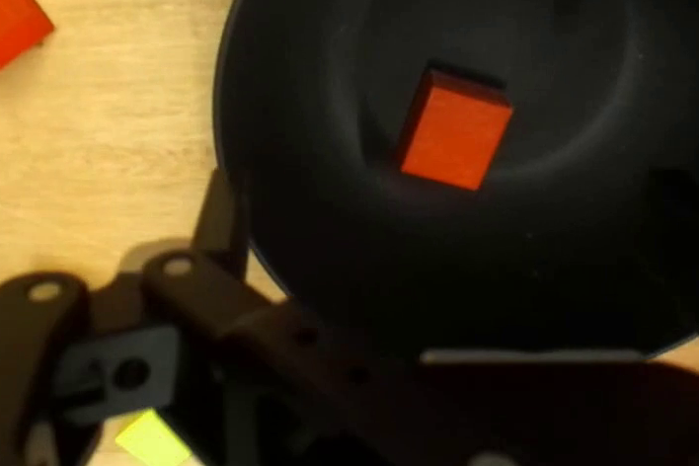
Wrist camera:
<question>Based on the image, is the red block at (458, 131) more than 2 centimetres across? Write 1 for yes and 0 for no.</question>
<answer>1</answer>
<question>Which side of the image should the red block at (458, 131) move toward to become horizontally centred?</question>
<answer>Left.</answer>
